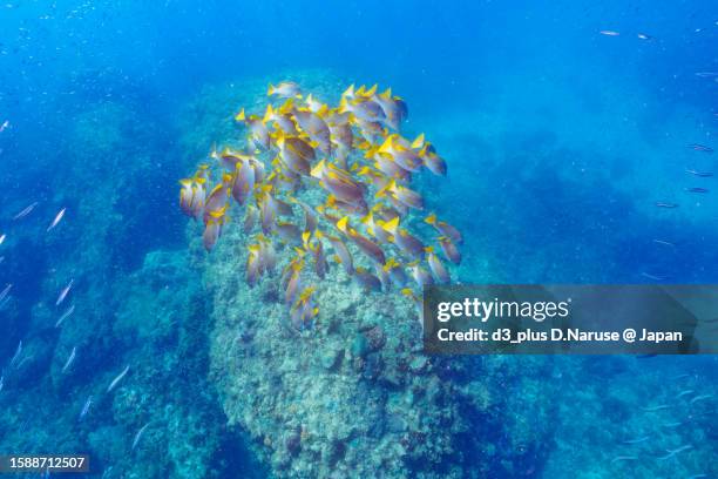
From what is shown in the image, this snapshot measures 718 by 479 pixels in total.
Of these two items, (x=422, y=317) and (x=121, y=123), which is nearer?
(x=422, y=317)

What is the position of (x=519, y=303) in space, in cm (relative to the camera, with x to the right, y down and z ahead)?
(307, 123, 714)

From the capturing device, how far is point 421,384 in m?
5.22

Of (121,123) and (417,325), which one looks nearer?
(417,325)

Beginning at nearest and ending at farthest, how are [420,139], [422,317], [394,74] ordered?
[420,139], [422,317], [394,74]

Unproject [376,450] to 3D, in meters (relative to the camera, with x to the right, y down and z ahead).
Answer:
(0.22, 2.78, 4.91)

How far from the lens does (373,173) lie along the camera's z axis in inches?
173

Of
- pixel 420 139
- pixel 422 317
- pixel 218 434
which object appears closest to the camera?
pixel 420 139

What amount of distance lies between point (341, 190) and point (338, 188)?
4cm

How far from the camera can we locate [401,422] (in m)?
4.99

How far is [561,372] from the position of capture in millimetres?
9531

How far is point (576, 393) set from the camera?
9.45 meters

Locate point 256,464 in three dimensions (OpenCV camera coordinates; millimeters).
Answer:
(-1623, 3552, 5883)

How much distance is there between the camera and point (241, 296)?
7195 millimetres

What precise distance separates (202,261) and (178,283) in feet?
3.21

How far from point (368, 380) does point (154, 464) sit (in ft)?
13.9

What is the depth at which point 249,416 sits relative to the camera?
19.4ft

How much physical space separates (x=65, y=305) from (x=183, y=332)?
20.6 ft

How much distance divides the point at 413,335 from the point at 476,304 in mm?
1682

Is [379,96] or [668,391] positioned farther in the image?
[668,391]

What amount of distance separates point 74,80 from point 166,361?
2262 centimetres

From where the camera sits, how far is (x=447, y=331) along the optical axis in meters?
5.59

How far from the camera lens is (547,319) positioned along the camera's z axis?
8.73 meters
